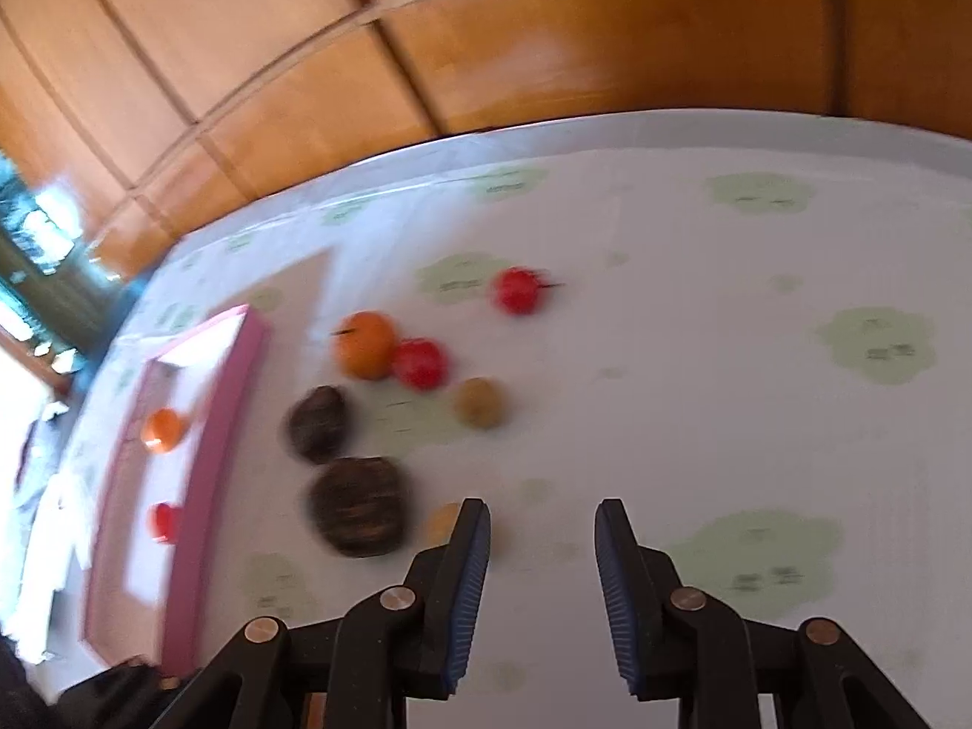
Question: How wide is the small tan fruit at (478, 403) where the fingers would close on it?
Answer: Best guess: 2.4 cm.

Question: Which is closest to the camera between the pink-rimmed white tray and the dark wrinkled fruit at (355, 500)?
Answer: It looks like the dark wrinkled fruit is nearer.

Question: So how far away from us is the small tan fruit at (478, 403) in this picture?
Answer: That's 20.1 cm.

